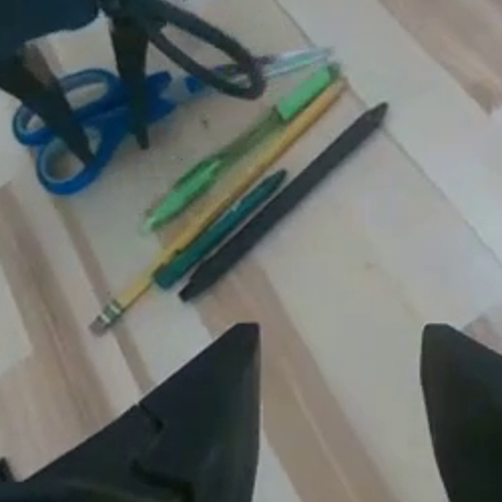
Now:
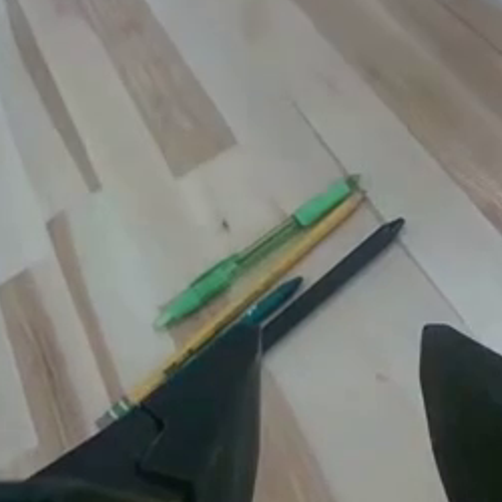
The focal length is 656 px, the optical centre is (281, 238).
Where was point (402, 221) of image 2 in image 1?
[385, 106]
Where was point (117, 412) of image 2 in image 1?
[109, 317]
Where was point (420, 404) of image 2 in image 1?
[409, 287]
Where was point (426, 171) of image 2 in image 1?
[409, 53]
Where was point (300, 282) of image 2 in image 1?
[283, 175]
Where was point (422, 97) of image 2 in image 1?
out of view
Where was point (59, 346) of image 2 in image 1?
[46, 256]
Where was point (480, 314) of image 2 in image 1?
[467, 195]
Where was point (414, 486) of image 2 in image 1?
[405, 367]
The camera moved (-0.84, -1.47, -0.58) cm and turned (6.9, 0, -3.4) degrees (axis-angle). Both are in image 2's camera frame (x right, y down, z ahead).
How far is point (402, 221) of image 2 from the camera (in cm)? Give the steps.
Match in image 1: (385, 106)
Lens distortion: small
Corrected for the turn = (385, 106) rotated by (-6.9, 0, 3.4) degrees = (389, 193)
Shift in y = 193 - 221 = -28 px
Pixels from centre = 193 - 238 = -45 px
Depth = (focal length * move down - pixels from centre * move ahead) / shift = (656 * (-1.47) - (-45) * (-0.58)) / (-28) = (-964.32 - 26.1) / (-28) = -990.42 / (-28) = 35.4 cm
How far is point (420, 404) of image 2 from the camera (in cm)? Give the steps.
Match in image 1: (409, 287)
Lens distortion: small
Corrected for the turn = (409, 287) rotated by (-6.9, 0, 3.4) degrees = (406, 375)
Shift in y = 375 - 404 = -29 px
Pixels from centre = 375 - 238 = 137 px
Depth = (focal length * move down - pixels from centre * move ahead) / shift = (656 * (-1.47) - 137 * (-0.58)) / (-29) = (-964.32 - (-79.46)) / (-29) = -884.86 / (-29) = 30.5 cm
